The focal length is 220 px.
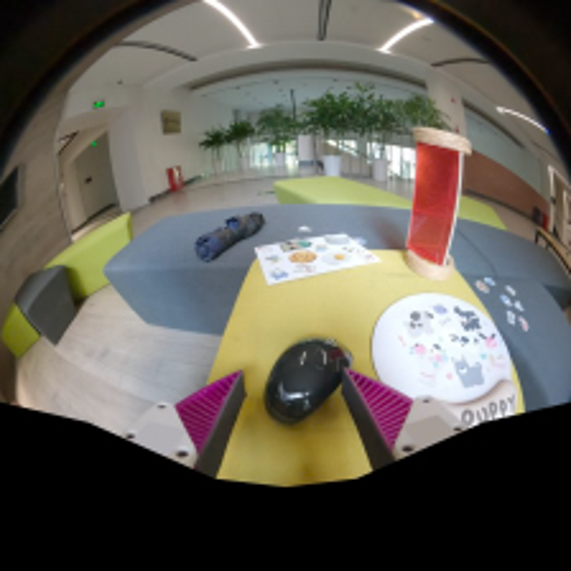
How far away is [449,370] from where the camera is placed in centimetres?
18.5

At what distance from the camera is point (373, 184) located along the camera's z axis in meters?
3.282

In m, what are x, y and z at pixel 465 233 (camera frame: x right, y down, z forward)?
(0.679, -0.196, 0.617)

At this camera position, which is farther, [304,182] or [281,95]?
[281,95]

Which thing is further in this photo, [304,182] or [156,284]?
[304,182]

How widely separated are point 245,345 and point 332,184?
1.159m

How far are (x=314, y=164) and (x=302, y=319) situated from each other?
5091 millimetres

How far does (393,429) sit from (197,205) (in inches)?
129.62

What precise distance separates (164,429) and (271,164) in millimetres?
6359

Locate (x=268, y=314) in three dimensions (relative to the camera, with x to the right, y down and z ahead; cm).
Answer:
(-2.3, 4.0, 30.0)

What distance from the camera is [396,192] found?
287.2 centimetres

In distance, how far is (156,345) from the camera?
2.604 ft

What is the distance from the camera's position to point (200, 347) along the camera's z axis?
2.571 ft

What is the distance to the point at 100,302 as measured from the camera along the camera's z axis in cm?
107.3

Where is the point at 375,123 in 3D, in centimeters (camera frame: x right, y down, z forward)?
(155.9, -279.2, 284.4)

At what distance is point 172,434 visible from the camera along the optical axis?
70mm

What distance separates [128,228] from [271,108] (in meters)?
6.200

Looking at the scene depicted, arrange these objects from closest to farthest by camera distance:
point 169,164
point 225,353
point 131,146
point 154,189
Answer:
1. point 225,353
2. point 131,146
3. point 154,189
4. point 169,164

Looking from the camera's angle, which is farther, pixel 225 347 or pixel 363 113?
pixel 363 113

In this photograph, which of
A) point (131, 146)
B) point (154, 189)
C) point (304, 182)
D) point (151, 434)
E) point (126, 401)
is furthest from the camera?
point (154, 189)

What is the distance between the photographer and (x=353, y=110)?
2747 millimetres

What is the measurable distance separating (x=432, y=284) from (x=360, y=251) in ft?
0.510

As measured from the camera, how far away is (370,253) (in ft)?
1.339
